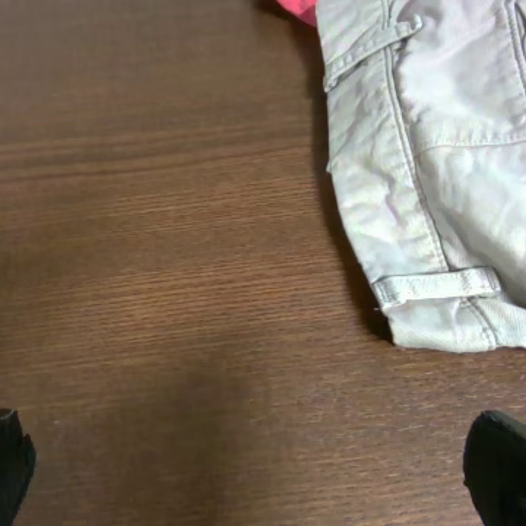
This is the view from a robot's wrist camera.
Operator: Is the closest approach of the TCP's axis to the beige shorts at <484, 161> within 50 millimeters? Write 1 for yes and 0 for no.
Robot: 0
Operator: Along the approach direction, how far is the beige shorts at <484, 161> past the fingertips in mm? Roughly is fine. Answer in a sentence.
Robot: It's 122 millimeters.
